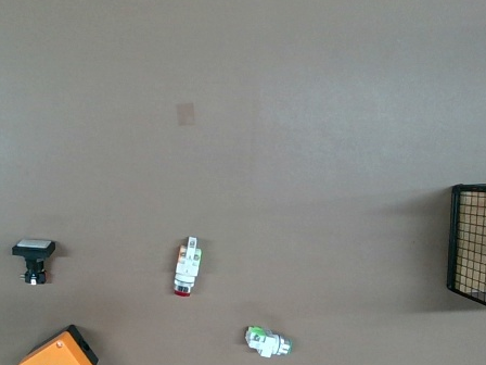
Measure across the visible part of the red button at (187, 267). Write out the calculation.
Physical span ≈ 8.2 cm
Endpoints: (182, 294), (193, 237)
Apparent span = sqrt((193 - 182)^2 + (294 - 237)^2) = 58 px
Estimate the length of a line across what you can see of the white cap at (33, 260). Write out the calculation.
Physical span ≈ 6.4 cm
Endpoints: (33, 239), (33, 284)
Apparent span = 284 - 239 = 45 px
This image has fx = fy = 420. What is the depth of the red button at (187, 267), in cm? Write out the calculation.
Distance from the camera = focal length * physical span / apparent span = 420 * 8.2 / 58 = 59.4 cm
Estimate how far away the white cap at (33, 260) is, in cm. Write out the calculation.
Distance from the camera = focal length * physical span / apparent span = 420 * 6.4 / 45 = 59.7 cm
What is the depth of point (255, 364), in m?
0.640
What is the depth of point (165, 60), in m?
0.570
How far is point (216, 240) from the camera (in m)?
0.610
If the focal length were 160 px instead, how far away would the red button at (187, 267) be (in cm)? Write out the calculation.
Distance from the camera = focal length * physical span / apparent span = 160 * 8.2 / 58 = 22.6 cm
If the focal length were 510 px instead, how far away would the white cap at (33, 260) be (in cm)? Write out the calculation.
Distance from the camera = focal length * physical span / apparent span = 510 * 6.4 / 45 = 72.5 cm
